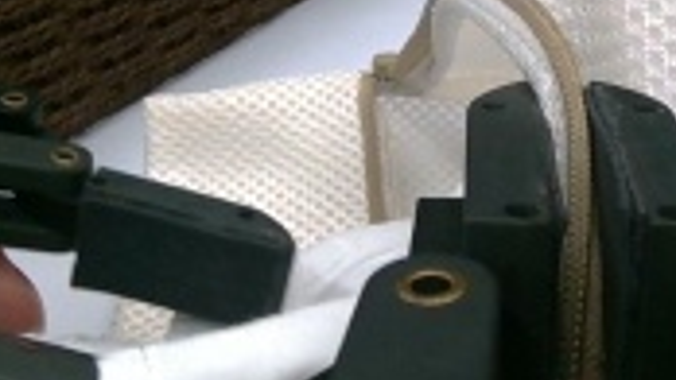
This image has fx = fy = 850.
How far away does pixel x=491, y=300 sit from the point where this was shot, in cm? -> Roughly 7.0 cm.
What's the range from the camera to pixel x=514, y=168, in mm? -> Roughly 86 mm.
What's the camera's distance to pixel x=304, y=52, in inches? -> Roughly 14.8 in.
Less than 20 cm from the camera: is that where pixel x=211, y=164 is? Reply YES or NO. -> NO.
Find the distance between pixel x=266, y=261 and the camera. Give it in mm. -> Roughly 162 mm.
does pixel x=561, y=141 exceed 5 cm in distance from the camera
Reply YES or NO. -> YES.
